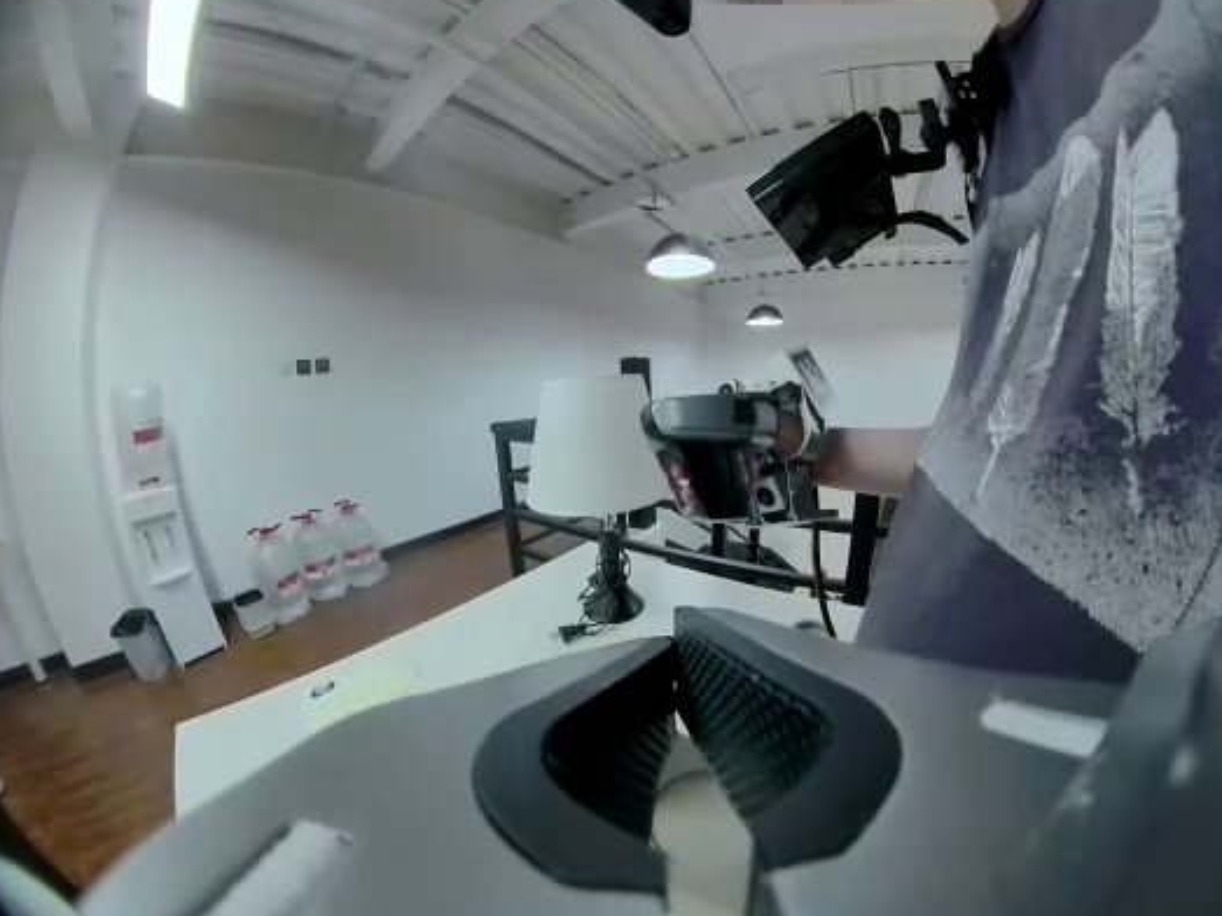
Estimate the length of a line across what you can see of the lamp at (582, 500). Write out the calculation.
Real span: about 16.8 cm
Edge pixels: (529, 500), (657, 500)
Span in the image = 657 - 529 = 128 px
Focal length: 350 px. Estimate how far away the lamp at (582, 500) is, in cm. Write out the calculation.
Distance from the camera = focal length * real span / span in the image = 350 * 16.8 / 128 = 45.9 cm
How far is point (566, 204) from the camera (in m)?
3.08
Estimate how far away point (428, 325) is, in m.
2.28
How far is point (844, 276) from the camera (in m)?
4.17
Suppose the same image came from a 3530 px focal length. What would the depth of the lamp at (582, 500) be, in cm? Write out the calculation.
Distance from the camera = focal length * real span / span in the image = 3530 * 16.8 / 128 = 463.3 cm
